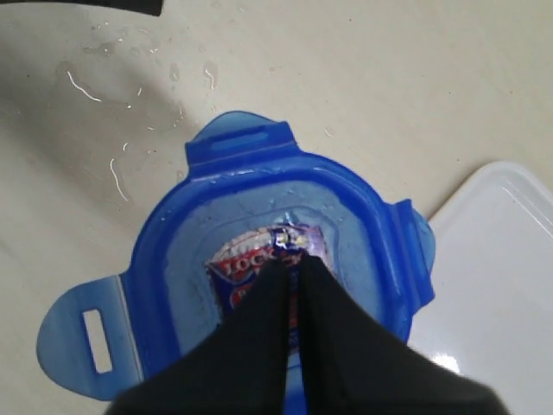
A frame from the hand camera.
What is the distance between the camera and the blue lid located at <186, 251>? Round it. Answer: I'd estimate 12 cm.
How far back from the lens is the spot at pixel <164, 108>? Round it. Answer: I'd say 30 cm.
How far back from the lens is the spot at pixel <120, 239>? Round it. Answer: I'd say 29 cm.
In terms of distance from the camera, does the spot at pixel <338, 100> exceed the spot at pixel <289, 203>? Answer: yes
I'd like the distance from the camera to the spot at pixel <202, 99>. Round it. Answer: About 31 cm.
I'd like to know the distance between the spot at pixel <338, 100> and the blue lid located at <186, 251>. Round it. Answer: It comes to 23 cm.
Work out how far the spot at pixel <235, 78> is from the camera's viewpoint. Round it. Answer: Roughly 31 cm from the viewpoint.
